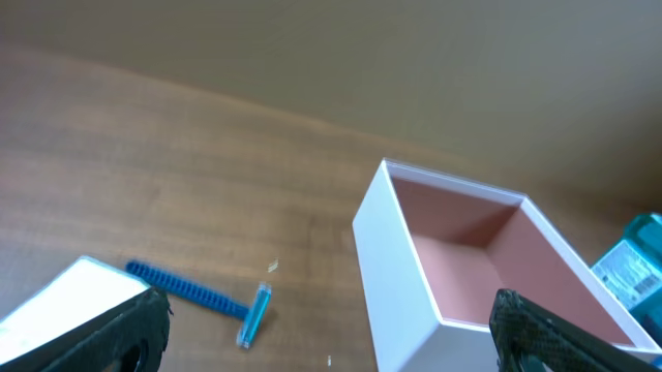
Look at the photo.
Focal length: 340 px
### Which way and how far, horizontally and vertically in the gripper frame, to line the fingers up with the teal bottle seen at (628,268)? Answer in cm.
Go 33.0 centimeters to the right and 17.1 centimeters down.

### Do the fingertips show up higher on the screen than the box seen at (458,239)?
No.

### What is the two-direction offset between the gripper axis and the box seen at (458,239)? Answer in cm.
To center the box seen at (458,239) on the tool axis, the gripper moves 16.3 centimeters to the right and 17.6 centimeters down.

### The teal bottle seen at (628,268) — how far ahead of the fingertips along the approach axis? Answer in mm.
221 millimeters or so.

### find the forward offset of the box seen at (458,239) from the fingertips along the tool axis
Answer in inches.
Roughly 11.2 inches.

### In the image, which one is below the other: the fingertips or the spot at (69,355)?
The spot at (69,355) appears below the fingertips in the image.

